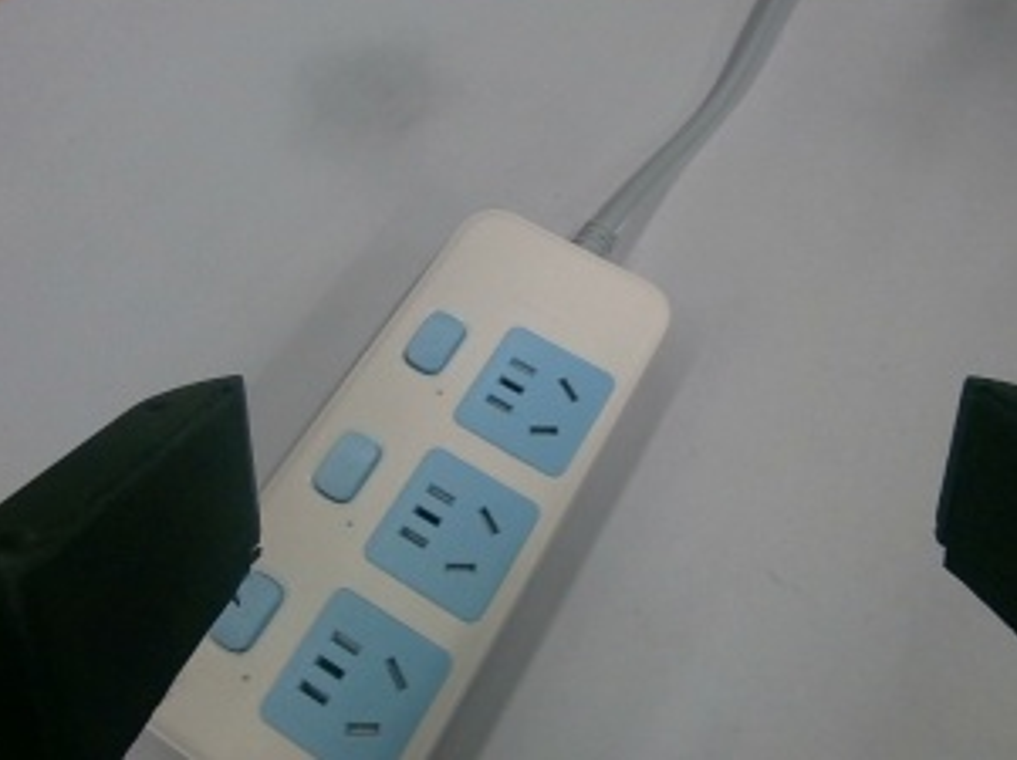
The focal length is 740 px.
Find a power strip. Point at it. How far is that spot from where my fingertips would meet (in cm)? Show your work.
Where the fingertips would meet: pixel (593, 403), depth ≈ 11.4 cm
Power strip: pixel (461, 491), depth ≈ 19.5 cm
Ahead = object depth − fingertip depth = 19.5 − 11.4 = 8.1 cm
Right of the fingertips ≈ -2.8 cm
Down from the fingertips ≈ 2.9 cm
Total distance = √(ahead² + right² + down²) = √(8.1² + (-2.8)² + 2.9²) = 9.0 cm
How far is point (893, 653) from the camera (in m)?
0.21
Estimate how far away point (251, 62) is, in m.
0.29
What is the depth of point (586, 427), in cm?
20.2
